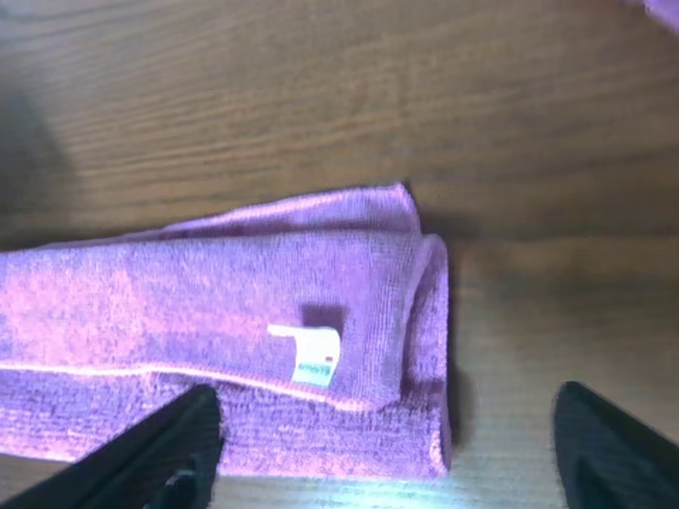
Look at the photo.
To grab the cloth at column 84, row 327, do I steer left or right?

Left.

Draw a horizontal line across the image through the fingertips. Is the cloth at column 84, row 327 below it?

No.

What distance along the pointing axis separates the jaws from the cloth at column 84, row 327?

Approx. 4.5 in.

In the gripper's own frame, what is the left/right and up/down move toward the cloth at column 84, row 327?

5.7 in to the left, 2.1 in down.

